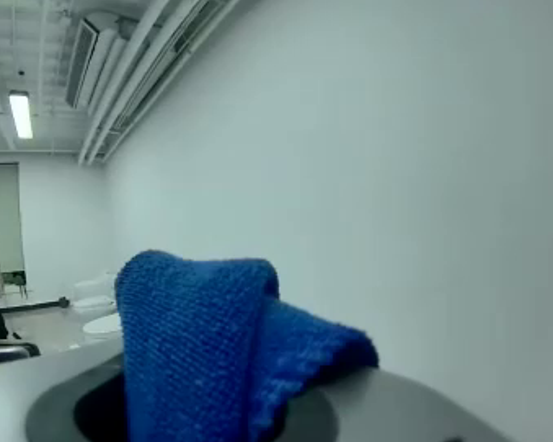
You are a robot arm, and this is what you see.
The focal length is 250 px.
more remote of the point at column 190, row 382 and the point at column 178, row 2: point at column 178, row 2
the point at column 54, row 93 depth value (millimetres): 1771
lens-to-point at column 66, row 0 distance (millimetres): 924
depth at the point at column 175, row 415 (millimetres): 58
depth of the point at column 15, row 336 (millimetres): 1459
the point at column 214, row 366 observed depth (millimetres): 63
